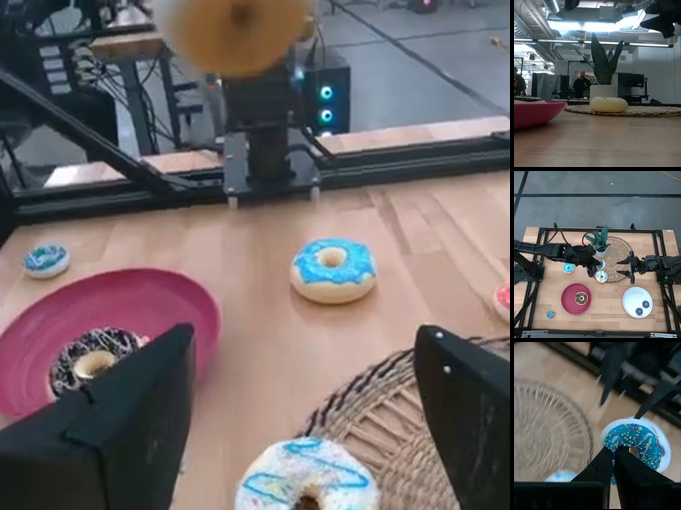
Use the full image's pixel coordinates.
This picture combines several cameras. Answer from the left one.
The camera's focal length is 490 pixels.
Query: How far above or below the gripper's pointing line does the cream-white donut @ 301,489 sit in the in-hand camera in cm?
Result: 16.8 centimetres down.
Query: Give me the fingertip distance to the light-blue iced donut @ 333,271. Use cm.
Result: 36.5 centimetres.
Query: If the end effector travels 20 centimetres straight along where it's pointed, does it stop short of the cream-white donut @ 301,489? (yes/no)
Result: No.
